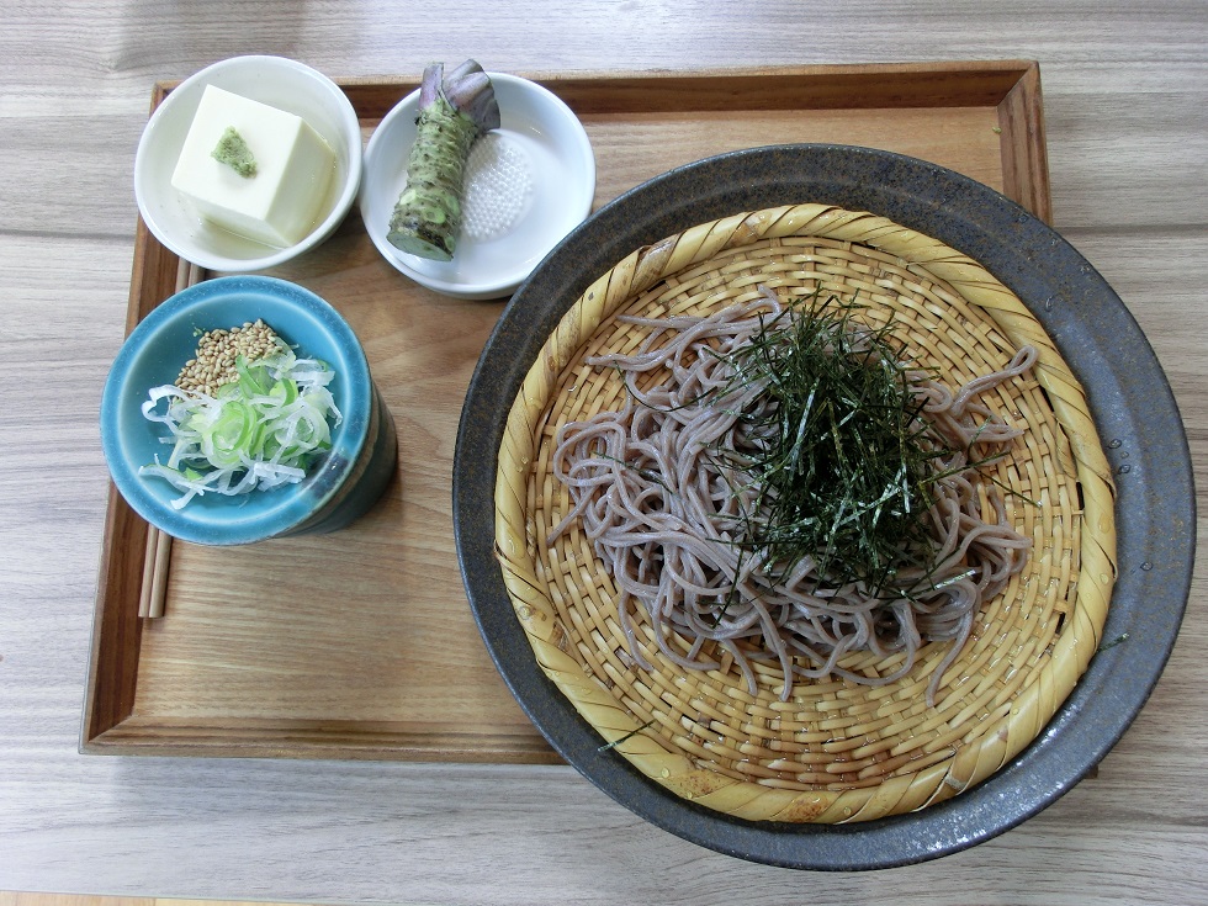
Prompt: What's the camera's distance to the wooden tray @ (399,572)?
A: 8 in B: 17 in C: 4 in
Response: B

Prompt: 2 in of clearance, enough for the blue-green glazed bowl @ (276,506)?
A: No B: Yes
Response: A

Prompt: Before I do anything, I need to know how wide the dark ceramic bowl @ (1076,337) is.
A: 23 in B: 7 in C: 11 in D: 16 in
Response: C

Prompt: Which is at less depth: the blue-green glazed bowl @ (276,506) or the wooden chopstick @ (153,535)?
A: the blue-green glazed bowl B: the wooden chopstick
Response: A

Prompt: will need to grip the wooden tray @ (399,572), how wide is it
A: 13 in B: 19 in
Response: A

